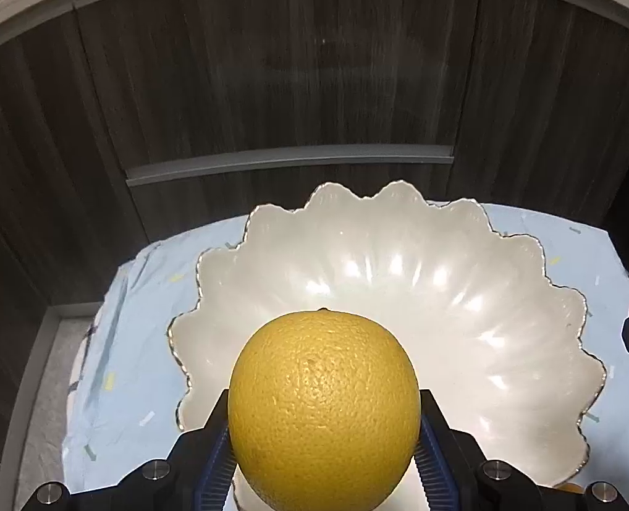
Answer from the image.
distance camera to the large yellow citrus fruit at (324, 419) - 8 cm
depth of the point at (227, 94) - 54 cm
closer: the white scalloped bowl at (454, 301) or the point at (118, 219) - the white scalloped bowl at (454, 301)
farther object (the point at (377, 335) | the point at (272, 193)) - the point at (272, 193)
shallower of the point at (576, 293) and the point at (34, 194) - the point at (576, 293)
